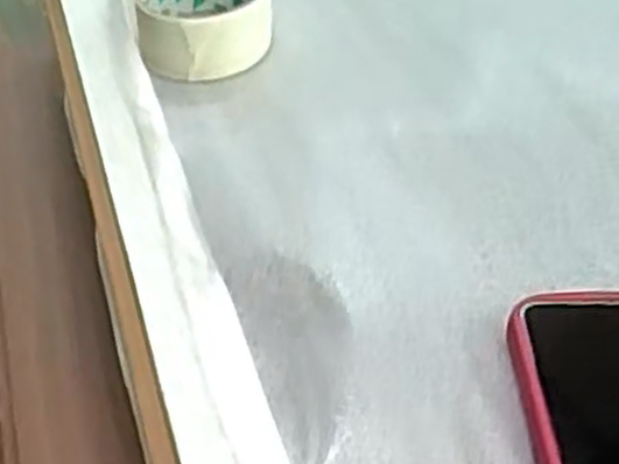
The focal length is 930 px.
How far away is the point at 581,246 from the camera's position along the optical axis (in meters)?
0.438

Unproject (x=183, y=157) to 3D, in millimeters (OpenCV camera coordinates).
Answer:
(-68, -40, 499)

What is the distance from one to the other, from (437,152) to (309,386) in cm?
16.0

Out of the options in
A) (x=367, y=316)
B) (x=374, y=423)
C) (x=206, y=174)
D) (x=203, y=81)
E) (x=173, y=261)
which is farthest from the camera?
(x=203, y=81)

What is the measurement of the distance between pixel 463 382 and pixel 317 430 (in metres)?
0.062

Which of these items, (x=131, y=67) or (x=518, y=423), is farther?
(x=131, y=67)

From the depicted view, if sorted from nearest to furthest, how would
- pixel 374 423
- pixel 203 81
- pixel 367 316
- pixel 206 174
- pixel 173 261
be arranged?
pixel 374 423 → pixel 367 316 → pixel 173 261 → pixel 206 174 → pixel 203 81

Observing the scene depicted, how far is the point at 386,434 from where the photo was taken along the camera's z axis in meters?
0.353

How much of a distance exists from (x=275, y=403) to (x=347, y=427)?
3.4cm

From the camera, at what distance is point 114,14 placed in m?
0.625

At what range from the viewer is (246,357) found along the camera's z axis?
39.2 centimetres

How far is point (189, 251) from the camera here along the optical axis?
0.436 m

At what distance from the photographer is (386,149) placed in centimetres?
48.2

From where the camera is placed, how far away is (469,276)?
418mm

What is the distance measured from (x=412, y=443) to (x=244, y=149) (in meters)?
0.201

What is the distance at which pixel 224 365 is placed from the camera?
0.390 m

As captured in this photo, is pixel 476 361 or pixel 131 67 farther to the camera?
pixel 131 67

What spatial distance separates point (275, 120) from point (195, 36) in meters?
0.075

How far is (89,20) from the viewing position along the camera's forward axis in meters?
0.619

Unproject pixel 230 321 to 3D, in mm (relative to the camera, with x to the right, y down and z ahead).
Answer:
(-35, 39, 405)

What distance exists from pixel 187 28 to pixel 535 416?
289 millimetres

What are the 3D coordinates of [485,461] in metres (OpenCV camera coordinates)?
(0.062, 0.083, 0.353)

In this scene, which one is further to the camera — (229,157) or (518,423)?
(229,157)
